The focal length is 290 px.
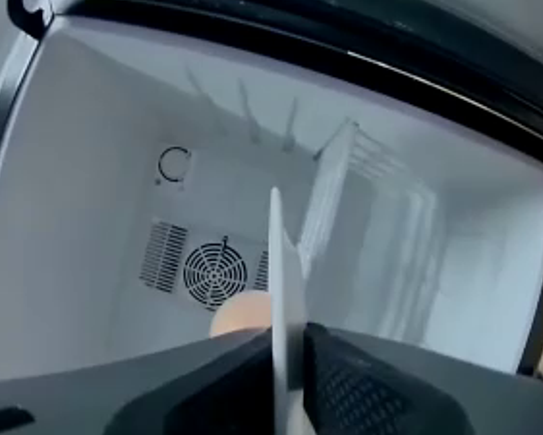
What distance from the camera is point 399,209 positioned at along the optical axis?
14.69 inches

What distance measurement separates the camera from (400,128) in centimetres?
19.0

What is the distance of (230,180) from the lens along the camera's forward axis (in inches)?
14.83

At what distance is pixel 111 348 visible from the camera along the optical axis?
38.1 centimetres

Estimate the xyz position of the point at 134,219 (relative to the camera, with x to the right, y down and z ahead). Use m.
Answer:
(-0.182, 0.005, 0.375)

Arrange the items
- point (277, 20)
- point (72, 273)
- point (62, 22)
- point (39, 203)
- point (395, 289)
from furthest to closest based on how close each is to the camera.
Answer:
point (395, 289) → point (72, 273) → point (39, 203) → point (62, 22) → point (277, 20)

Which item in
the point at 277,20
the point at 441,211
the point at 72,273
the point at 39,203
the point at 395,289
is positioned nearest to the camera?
the point at 277,20

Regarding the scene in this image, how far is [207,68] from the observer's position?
0.184m

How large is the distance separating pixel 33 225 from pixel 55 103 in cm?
9.9

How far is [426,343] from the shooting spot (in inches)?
11.76

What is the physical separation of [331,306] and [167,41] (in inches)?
13.81

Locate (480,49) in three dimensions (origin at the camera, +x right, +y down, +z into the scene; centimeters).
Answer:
(10.7, -8.5, 11.3)

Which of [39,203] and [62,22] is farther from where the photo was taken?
[39,203]

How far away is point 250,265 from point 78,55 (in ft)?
0.965

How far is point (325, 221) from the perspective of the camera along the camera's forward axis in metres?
0.210

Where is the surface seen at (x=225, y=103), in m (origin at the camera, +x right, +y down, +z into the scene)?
(-0.041, -0.097, 0.238)

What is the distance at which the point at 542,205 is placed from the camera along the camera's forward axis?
0.184 metres

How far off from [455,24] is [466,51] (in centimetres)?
1.5

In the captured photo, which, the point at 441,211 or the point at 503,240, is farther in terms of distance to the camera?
the point at 441,211

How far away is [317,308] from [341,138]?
245 mm

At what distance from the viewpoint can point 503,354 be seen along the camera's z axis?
19.1 centimetres

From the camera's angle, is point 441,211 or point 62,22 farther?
point 441,211

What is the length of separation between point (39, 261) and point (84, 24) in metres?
0.198
